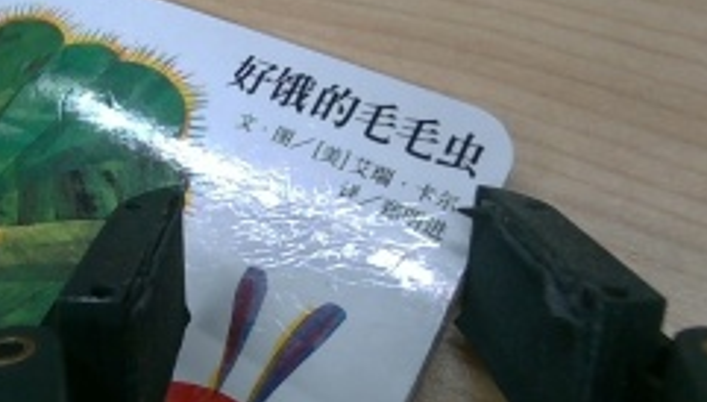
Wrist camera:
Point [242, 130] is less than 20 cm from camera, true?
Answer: yes
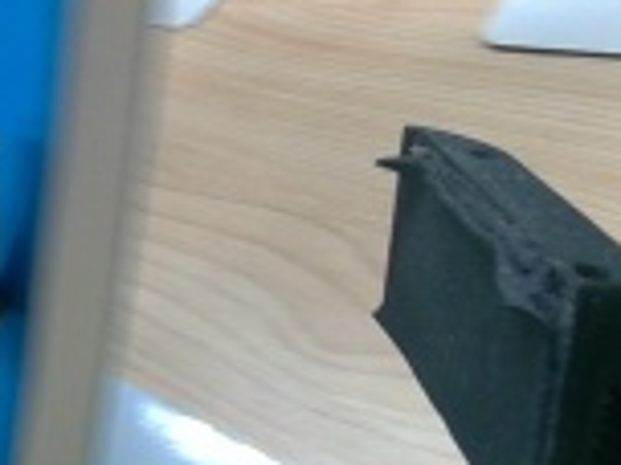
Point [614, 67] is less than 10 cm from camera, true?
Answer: no
